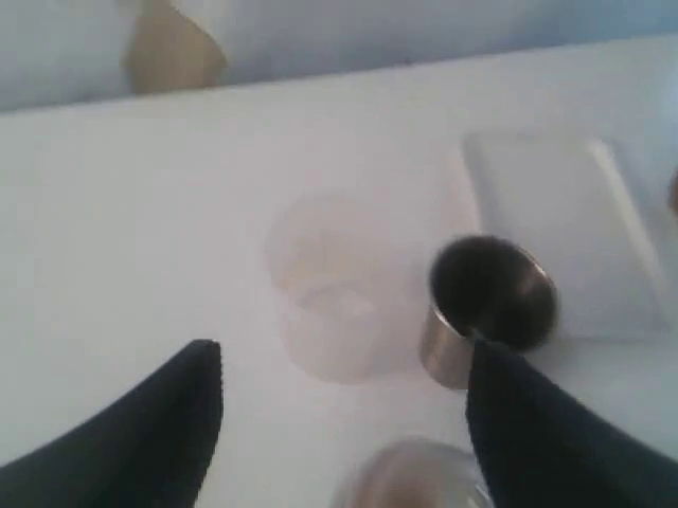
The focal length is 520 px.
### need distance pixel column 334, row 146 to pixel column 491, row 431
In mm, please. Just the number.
522

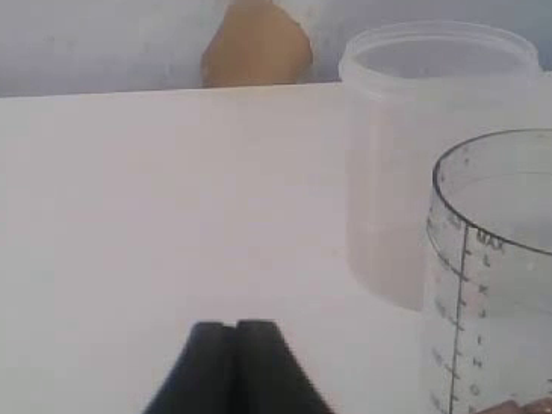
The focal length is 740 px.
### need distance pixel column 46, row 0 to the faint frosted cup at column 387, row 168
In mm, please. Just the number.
400

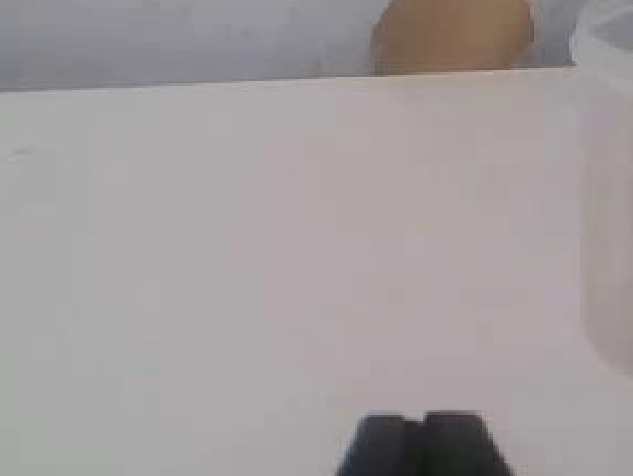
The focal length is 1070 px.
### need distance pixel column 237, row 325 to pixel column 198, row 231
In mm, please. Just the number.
88

